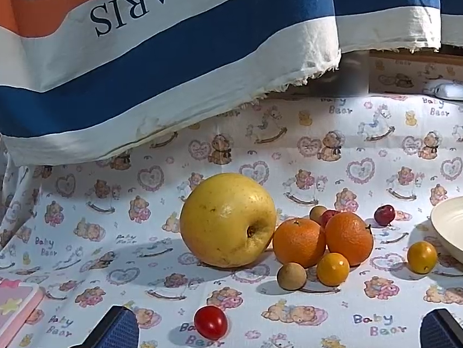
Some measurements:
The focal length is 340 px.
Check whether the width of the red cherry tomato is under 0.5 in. no
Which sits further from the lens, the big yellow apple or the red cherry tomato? the big yellow apple
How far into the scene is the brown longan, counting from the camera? 11 in
